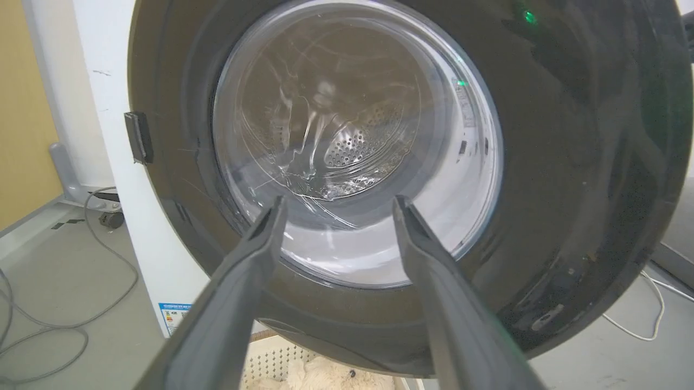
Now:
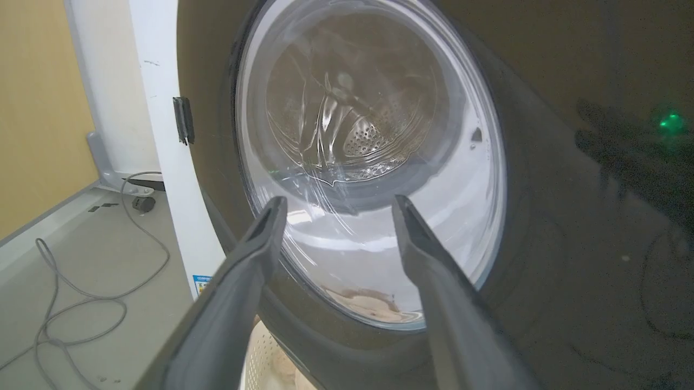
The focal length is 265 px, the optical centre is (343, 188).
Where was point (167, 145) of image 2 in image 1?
[122, 165]
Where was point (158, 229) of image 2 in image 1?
[126, 248]
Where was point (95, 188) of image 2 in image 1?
[59, 203]
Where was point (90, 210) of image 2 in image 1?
[53, 227]
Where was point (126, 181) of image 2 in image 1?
[92, 195]
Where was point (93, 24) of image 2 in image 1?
[57, 29]
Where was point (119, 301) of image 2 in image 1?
[79, 330]
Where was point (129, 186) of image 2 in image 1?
[96, 200]
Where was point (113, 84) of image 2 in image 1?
[79, 92]
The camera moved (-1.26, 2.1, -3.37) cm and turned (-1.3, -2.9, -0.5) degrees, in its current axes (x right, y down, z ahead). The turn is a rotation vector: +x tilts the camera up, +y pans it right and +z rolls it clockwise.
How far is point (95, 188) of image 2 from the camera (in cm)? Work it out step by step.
In image 1: (59, 203)
Lens distortion: too large to triangulate
Depth by eye ≈ 92.3 cm
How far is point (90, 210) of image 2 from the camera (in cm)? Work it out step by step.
In image 1: (53, 227)
Lens distortion: too large to triangulate
Depth by eye ≈ 90.2 cm
